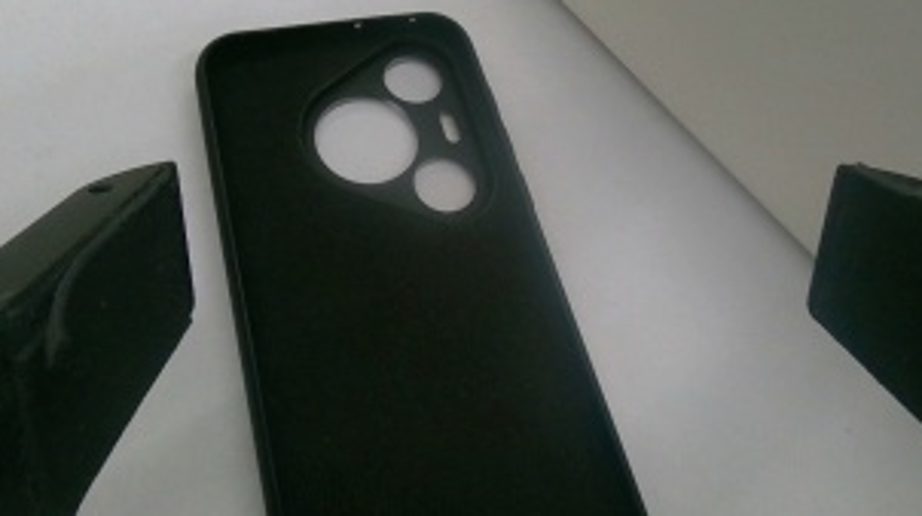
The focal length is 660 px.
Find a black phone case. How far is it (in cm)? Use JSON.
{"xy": [438, 441], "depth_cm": 14.8}
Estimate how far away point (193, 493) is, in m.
0.135
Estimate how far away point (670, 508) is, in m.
0.151
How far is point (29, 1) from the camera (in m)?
0.187
